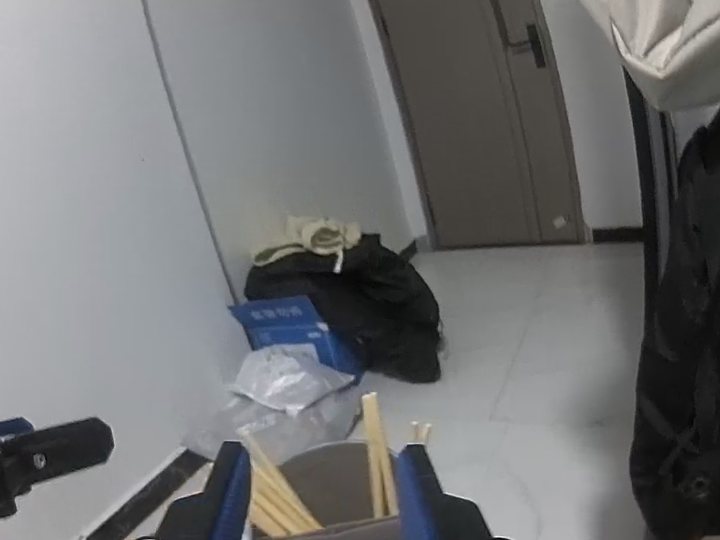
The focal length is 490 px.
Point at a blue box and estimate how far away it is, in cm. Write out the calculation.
Location: (271, 322)
Edges: (230, 308), (343, 340)
Size in pixels = sqrt((343 - 230)^2 + (340 - 308)^2) = 117 px
Real size ≈ 35.7 cm
Distance = focal length * real size / size in pixels = 490 * 35.7 / 117 = 149.5 cm
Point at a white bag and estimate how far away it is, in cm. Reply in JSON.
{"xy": [694, 32], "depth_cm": 22.0}
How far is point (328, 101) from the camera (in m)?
1.97
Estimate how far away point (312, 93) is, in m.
1.86
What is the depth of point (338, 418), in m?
1.28
